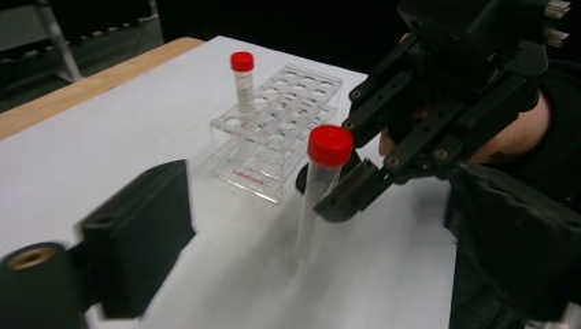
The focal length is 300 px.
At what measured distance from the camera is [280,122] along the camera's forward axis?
0.960 feet

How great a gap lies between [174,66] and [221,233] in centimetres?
35.8

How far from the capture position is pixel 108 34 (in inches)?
83.59

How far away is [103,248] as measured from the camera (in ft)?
0.214

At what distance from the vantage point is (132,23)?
2.241 m

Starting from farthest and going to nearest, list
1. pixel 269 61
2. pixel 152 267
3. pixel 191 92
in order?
pixel 269 61 → pixel 191 92 → pixel 152 267

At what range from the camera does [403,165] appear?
14.6cm

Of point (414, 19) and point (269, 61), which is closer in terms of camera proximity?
point (414, 19)

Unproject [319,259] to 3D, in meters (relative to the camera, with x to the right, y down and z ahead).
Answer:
(0.026, 0.083, 0.262)

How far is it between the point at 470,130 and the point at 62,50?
1.873 meters

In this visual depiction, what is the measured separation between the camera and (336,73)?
1.750 ft

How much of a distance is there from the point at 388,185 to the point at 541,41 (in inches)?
3.78

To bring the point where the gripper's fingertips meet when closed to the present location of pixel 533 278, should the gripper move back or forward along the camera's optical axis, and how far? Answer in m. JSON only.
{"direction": "back", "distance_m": 0.053}

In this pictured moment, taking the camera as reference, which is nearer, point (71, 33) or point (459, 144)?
point (459, 144)

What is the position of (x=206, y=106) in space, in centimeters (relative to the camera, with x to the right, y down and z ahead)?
(-12.2, -8.5, 42.9)

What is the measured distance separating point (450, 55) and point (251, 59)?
0.536 ft

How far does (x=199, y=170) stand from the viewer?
33.4 centimetres

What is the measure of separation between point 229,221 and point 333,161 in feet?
0.577

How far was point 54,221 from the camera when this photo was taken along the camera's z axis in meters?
0.273

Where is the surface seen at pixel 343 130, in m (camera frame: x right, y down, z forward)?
(0.026, -0.017, 0.146)

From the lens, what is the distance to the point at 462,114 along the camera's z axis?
147 mm

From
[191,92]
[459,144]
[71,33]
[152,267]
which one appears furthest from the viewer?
[71,33]

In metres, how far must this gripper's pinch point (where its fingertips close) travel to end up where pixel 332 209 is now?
0.046

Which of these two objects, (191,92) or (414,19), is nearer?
(414,19)

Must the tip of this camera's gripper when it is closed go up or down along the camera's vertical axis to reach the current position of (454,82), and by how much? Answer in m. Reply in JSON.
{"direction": "up", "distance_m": 0.050}

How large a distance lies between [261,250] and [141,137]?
219 mm

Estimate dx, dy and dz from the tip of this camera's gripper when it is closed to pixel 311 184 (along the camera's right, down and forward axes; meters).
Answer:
(0.002, 0.003, 0.044)
